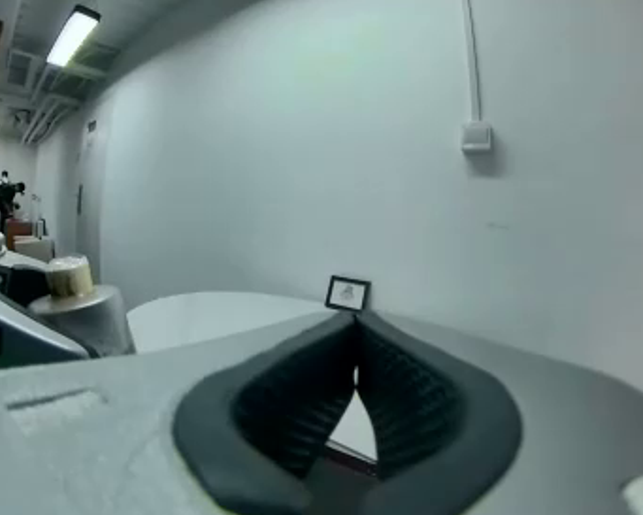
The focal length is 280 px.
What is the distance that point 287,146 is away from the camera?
108.4 cm

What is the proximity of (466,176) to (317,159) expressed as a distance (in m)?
0.541

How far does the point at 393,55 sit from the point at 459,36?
241 mm

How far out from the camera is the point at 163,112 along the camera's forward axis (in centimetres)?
159.6

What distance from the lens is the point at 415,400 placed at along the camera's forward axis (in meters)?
0.083

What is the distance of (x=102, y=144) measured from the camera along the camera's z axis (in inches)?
89.14

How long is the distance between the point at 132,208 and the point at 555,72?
2475mm

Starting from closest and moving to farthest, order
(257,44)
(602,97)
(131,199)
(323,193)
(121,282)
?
(602,97)
(323,193)
(257,44)
(131,199)
(121,282)

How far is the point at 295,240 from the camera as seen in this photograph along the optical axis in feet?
3.705

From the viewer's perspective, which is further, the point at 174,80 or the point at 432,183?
the point at 174,80

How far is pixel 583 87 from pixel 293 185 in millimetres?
1061

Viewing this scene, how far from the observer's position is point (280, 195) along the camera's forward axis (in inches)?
44.79

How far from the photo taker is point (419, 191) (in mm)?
842

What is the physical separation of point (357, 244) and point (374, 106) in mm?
487

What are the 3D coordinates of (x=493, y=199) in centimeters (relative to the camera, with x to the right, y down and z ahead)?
(49.8, -14.9, 72.8)

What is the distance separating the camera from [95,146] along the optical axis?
2.403 m

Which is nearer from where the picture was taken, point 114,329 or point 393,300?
point 114,329

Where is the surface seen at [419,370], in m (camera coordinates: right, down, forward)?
(0.027, 0.034, 0.082)

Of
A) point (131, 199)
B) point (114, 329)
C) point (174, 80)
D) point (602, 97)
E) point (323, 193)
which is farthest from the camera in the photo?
point (131, 199)

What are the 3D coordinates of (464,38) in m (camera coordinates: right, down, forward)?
(0.459, -0.681, 0.656)

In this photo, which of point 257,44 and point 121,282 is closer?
point 257,44

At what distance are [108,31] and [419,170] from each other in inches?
116.55

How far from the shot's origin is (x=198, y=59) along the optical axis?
4.478ft
